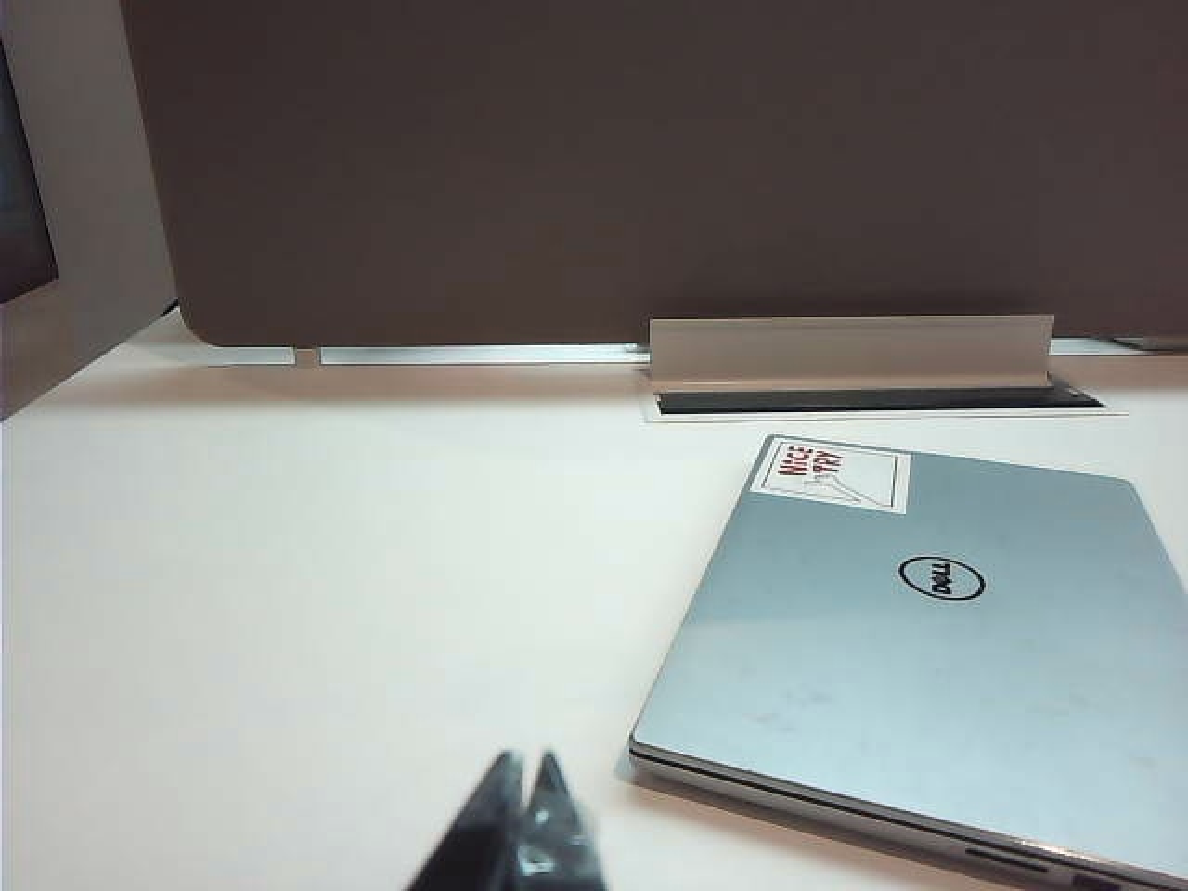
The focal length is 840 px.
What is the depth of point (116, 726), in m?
0.353
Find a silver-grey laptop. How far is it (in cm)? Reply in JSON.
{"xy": [930, 650], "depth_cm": 37.5}
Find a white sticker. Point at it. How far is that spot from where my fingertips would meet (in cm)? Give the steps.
Where the fingertips would meet: pixel (527, 785), depth ~ 9.5 cm
White sticker: pixel (802, 468), depth ~ 55.6 cm
Forward = object depth - fingertip depth = 55.6 - 9.5 = 46.1 cm
Right of the fingertips ~ 13.7 cm
Down from the fingertips ~ -2.4 cm
Distance = sqrt(forward**2 + right**2 + down**2) = sqrt(46.1**2 + 13.7**2 + (-2.4)**2) = 48.2 cm
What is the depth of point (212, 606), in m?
0.438
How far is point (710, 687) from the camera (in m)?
0.350
